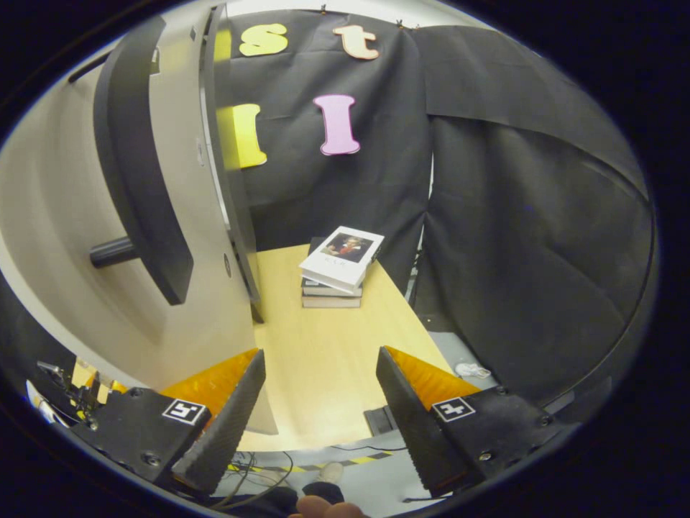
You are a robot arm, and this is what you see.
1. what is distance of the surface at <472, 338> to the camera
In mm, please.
1009
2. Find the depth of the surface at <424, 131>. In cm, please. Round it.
78
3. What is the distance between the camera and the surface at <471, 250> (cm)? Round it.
89
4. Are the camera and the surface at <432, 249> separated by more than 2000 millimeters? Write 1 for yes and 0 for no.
0
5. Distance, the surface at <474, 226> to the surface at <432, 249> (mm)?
284
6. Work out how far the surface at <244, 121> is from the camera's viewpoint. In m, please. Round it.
0.58
